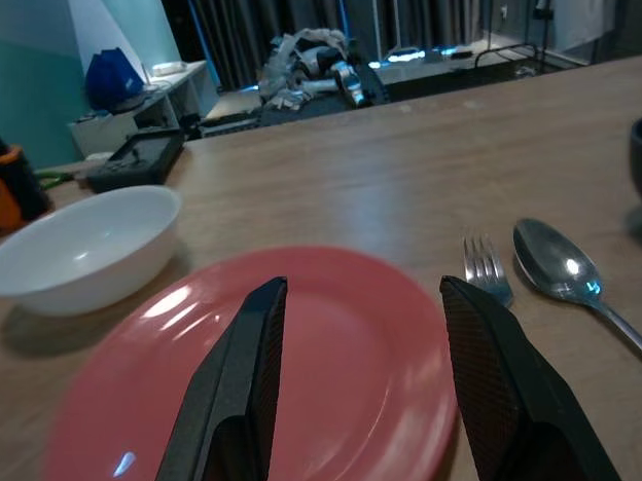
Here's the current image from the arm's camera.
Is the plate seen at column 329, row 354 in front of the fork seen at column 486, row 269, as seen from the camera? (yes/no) yes
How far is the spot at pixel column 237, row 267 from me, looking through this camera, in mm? Roughly 303 millimeters.
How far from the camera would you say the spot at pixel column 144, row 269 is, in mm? Roughly 319 millimeters.
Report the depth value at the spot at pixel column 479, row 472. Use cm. 8.1 centimeters.
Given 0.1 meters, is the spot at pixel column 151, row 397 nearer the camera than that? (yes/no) no
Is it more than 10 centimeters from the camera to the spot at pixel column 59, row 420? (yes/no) yes
